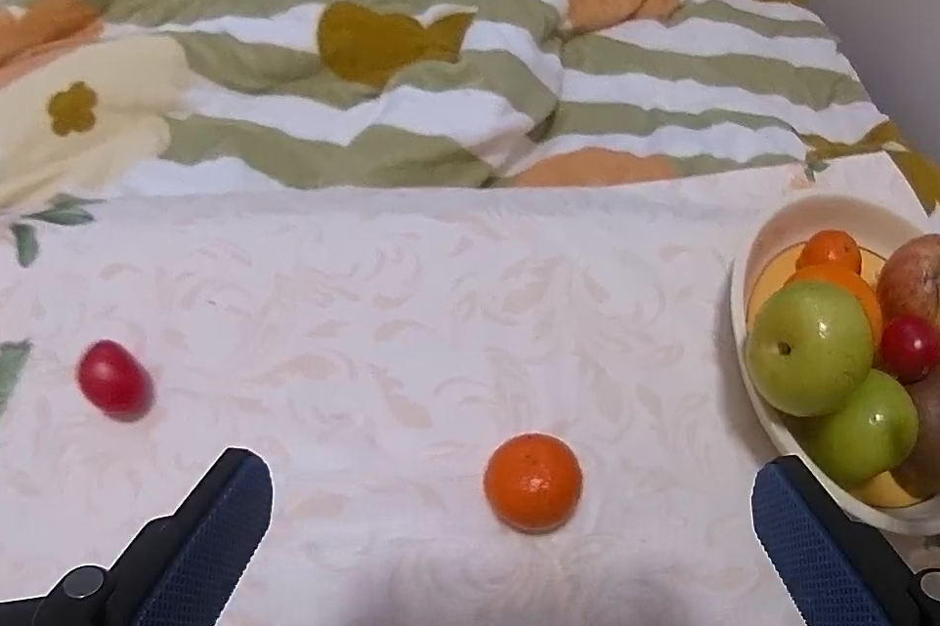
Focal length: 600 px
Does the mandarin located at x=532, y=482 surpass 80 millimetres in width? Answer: nope
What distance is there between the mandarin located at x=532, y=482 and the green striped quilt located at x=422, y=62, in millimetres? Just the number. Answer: 478
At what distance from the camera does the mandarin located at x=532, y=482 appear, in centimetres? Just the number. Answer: 21.0
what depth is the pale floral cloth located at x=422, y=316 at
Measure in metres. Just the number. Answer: 0.273
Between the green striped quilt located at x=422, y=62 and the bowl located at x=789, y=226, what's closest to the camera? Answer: bowl
